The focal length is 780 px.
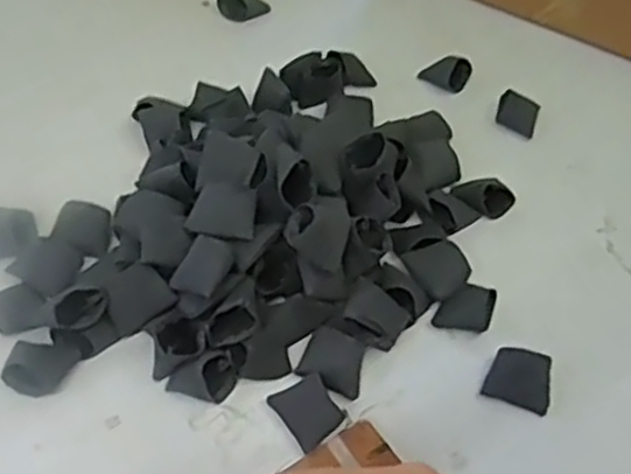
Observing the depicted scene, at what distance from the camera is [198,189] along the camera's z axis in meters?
0.53

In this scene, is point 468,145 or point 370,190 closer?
point 370,190

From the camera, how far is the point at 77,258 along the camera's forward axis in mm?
536

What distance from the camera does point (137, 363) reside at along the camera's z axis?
49.9cm

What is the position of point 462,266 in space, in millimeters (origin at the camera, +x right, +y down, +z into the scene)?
(101, 20, 539)

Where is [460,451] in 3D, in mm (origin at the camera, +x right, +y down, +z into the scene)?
(89, 131, 481)

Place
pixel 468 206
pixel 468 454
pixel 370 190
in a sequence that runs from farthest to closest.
pixel 468 206 > pixel 370 190 > pixel 468 454

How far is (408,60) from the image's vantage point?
72.6 centimetres

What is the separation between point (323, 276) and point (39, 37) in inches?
19.19

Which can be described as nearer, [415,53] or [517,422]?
[517,422]

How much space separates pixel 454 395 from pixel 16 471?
0.27m

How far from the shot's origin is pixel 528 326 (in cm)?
54.5

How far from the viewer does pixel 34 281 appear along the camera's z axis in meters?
0.52

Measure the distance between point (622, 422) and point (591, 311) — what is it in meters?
0.08

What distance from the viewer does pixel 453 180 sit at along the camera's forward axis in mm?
604

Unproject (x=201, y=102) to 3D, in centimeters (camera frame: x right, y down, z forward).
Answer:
(-9.2, -10.9, 63.3)

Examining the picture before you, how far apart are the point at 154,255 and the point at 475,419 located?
22.8 centimetres

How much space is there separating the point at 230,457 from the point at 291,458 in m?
0.04

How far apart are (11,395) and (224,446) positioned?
0.14 meters

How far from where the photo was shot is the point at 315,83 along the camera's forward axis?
0.65 m

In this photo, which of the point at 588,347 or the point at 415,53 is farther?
the point at 415,53

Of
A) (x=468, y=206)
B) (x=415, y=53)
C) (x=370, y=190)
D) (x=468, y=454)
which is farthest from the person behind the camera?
(x=415, y=53)

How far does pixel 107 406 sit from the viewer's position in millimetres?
481
